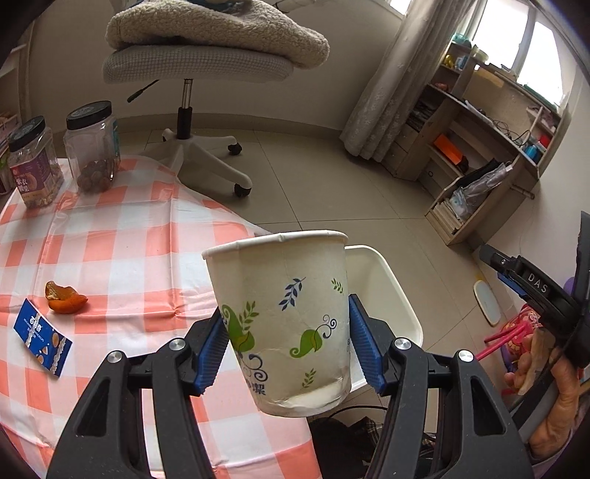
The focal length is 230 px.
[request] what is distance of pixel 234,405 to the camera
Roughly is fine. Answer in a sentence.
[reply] The depth of pixel 234,405 is 20cm.
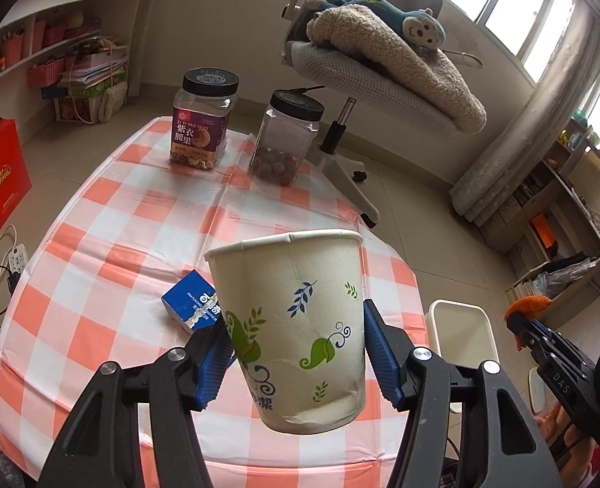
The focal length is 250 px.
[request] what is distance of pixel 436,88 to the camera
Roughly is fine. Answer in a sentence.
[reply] The depth of pixel 436,88 is 43cm.
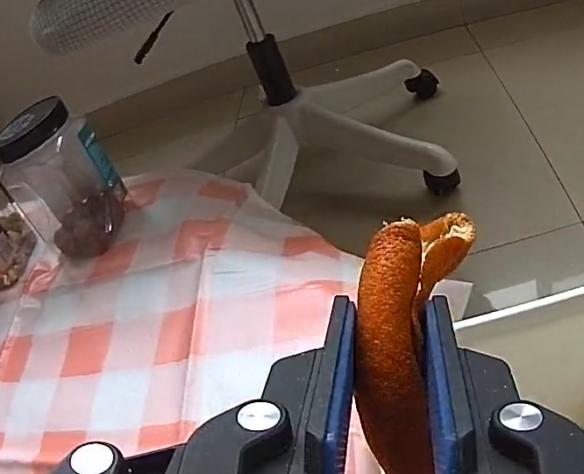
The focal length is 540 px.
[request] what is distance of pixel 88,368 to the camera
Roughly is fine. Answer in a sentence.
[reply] The depth of pixel 88,368 is 46cm.
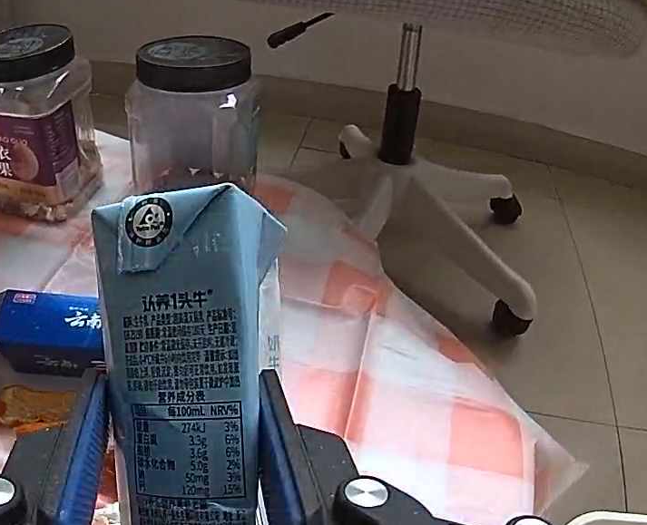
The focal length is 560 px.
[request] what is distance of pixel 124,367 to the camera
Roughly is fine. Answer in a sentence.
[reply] The depth of pixel 124,367 is 11cm.
